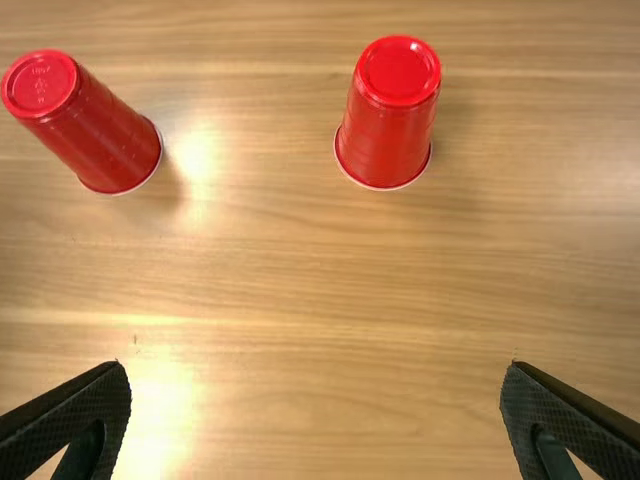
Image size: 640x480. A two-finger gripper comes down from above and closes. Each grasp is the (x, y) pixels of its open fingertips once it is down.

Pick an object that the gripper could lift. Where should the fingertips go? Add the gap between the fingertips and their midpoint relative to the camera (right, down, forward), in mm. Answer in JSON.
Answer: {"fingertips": [[335, 97], [447, 118]], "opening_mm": 90, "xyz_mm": [61, -106, 307]}

